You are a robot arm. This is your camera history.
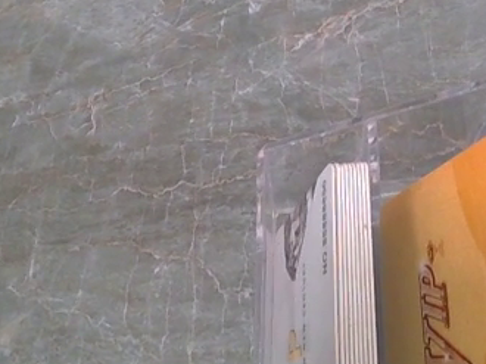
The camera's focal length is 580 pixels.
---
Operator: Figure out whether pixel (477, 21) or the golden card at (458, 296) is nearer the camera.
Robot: golden card at (458, 296)
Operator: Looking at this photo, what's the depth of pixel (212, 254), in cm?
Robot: 20.7
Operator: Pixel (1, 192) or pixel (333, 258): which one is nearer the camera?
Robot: pixel (333, 258)
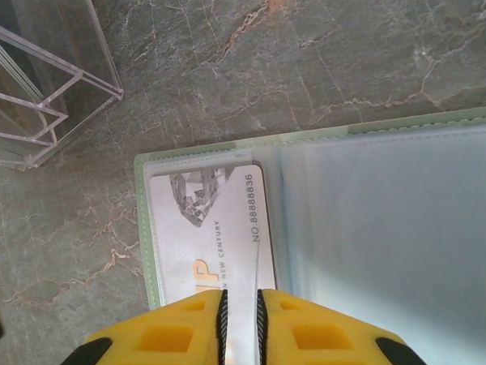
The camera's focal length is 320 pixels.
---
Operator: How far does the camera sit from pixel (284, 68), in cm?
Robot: 11.5
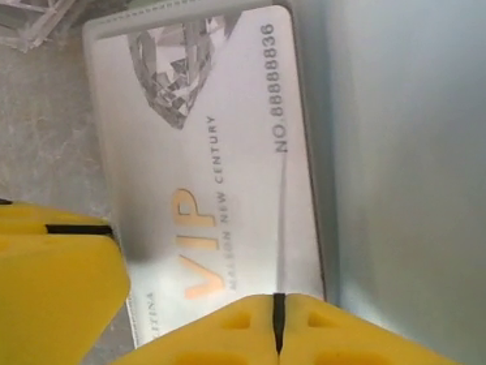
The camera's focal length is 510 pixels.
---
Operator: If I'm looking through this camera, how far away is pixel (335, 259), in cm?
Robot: 10.0
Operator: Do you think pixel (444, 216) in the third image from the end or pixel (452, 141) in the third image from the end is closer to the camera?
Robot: pixel (444, 216) in the third image from the end
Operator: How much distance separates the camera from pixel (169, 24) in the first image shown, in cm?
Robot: 26.9
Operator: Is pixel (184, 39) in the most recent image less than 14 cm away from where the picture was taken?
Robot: Yes
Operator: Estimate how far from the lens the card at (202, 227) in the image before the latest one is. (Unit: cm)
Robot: 12.7
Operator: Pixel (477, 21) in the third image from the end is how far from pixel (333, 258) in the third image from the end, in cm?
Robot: 12.1
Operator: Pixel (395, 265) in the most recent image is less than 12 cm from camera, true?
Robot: Yes
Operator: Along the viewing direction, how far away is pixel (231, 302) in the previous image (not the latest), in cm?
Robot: 12.5
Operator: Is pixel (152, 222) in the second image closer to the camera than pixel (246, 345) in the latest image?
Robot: No
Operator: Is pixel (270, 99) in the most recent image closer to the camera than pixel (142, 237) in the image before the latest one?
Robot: Yes
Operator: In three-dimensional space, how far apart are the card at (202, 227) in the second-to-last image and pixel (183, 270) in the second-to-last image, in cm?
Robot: 2.3
